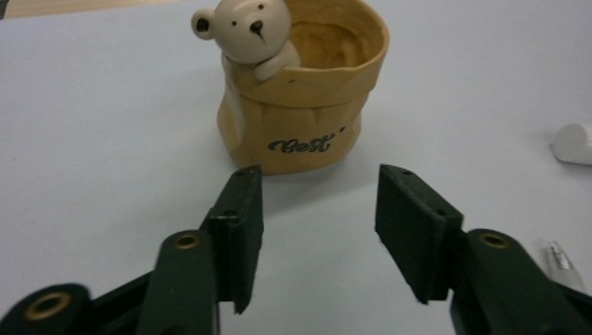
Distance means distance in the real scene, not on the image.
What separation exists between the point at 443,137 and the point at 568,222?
87mm

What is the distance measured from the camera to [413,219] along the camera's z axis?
0.259ft

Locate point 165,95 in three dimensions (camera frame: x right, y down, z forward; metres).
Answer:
(-0.092, -0.051, 0.214)

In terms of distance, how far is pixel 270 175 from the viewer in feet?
0.59

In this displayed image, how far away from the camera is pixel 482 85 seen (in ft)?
0.81

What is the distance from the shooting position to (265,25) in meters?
0.10

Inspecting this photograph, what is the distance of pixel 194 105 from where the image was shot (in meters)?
0.21

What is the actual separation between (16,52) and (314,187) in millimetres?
247

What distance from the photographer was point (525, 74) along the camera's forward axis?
10.18 inches

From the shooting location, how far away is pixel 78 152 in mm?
182

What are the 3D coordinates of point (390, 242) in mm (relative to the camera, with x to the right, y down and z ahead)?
(29, 23, 94)

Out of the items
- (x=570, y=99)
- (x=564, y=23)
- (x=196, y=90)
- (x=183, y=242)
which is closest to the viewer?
(x=183, y=242)

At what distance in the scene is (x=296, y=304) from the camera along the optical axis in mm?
144

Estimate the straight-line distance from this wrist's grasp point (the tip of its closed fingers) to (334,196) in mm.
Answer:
67

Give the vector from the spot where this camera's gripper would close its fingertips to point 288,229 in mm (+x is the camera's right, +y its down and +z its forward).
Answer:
(-14, 26, 51)

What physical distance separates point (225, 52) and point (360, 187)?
11.1 centimetres

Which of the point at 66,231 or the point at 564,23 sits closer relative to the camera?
the point at 66,231

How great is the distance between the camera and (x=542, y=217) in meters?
0.18

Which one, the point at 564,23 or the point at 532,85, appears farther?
the point at 564,23

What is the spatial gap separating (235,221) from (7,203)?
165 millimetres

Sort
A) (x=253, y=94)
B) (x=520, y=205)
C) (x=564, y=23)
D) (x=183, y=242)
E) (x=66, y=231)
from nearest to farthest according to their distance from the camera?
(x=183, y=242) → (x=253, y=94) → (x=66, y=231) → (x=520, y=205) → (x=564, y=23)

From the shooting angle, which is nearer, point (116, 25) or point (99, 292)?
point (99, 292)

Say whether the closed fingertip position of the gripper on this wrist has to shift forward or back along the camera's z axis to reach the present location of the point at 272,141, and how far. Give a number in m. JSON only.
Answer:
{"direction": "forward", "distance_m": 0.039}

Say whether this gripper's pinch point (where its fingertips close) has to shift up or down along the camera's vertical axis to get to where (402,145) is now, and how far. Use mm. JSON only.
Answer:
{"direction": "up", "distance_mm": 22}

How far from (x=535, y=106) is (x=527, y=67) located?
0.169ft

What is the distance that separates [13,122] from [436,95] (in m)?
0.29

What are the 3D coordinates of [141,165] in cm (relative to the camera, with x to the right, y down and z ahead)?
(-9.2, -0.1, 18.0)
